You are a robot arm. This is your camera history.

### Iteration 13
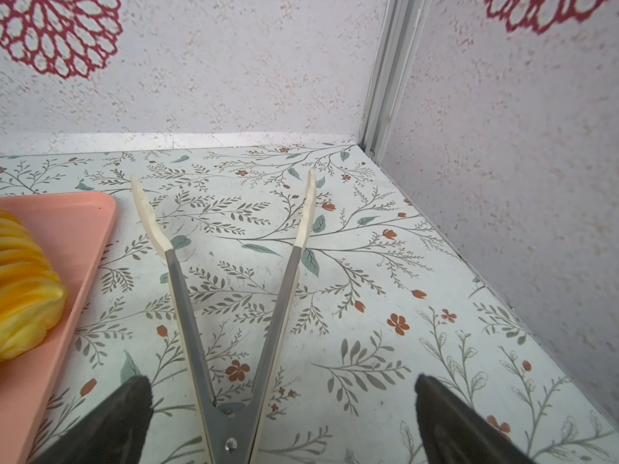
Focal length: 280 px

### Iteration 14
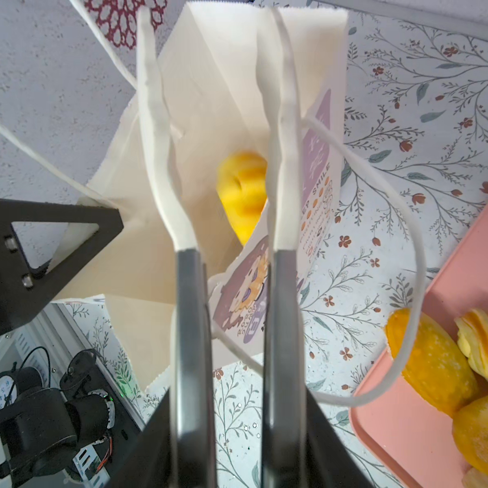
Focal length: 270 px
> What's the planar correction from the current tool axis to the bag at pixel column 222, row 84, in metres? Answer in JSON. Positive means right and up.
{"right_m": -0.010, "up_m": 0.091}

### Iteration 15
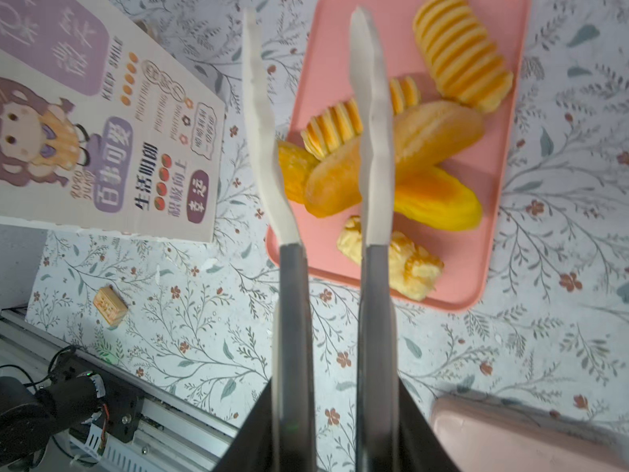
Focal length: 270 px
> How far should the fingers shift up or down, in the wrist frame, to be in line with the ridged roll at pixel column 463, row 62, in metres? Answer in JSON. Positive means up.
{"up_m": 0.111}
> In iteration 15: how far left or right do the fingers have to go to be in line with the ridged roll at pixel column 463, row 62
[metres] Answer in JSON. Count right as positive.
{"right_m": 0.139}
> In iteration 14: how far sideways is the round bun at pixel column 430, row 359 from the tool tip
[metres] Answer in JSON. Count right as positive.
{"right_m": 0.189}
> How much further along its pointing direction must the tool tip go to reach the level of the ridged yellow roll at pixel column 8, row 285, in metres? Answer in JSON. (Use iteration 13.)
{"value_m": 0.080}
